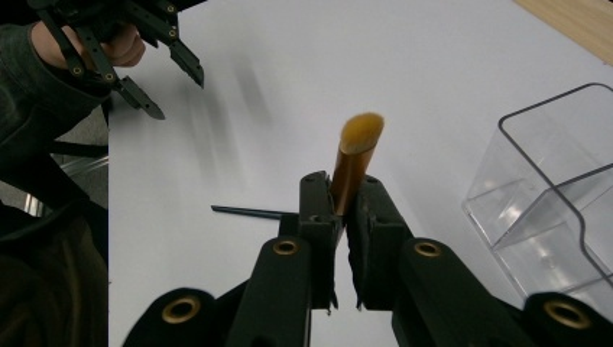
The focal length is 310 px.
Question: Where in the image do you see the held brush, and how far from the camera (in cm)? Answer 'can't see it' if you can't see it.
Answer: (353, 164), 8.6 cm

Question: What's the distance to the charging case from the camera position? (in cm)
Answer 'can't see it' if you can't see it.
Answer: can't see it

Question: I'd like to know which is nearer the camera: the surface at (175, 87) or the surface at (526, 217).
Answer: the surface at (526, 217)

